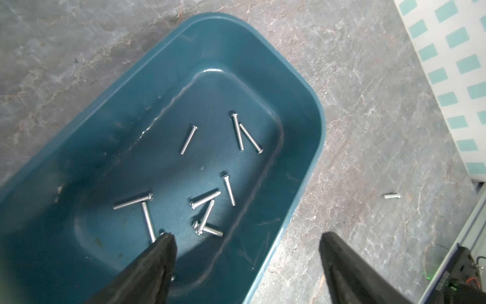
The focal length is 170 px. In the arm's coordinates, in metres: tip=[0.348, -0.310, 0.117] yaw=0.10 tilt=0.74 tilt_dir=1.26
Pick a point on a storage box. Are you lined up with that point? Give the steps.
Storage box: pixel (297, 126)
Going straight down, the gripper lands at: (214, 214)
Offset right in the image ≈ 0.092 m
Offset up in the image ≈ 0.093 m
Image right, in the arm's axes = (cos(yaw), sin(yaw)) = (cos(0.10), sin(0.10)) = (0.995, 0.100)
Image up, in the arm's axes = (-sin(yaw), cos(yaw)) = (-0.100, 0.995)
Move = offset right × image right + offset up × image up = 0.092 × (0.995, 0.100) + 0.093 × (-0.100, 0.995) = (0.082, 0.102) m
Target = tip + move = (0.348, -0.310) + (0.082, 0.102) = (0.430, -0.208) m
Distance to move = √(0.082² + 0.102²) = 0.131 m
Lined up (within 0.02 m)? 0.131 ≥ 0.02, so no
